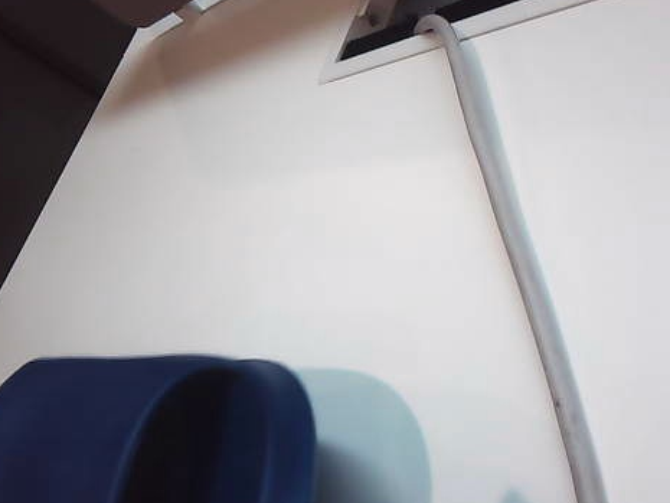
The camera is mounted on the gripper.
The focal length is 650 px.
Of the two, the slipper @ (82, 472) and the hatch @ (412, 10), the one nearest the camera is the slipper.
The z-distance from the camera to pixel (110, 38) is 117.3 inches.
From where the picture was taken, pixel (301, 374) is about 12.1 inches away.
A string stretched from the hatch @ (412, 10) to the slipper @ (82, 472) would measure 12.1 inches.
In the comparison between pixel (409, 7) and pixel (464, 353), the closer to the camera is pixel (464, 353).
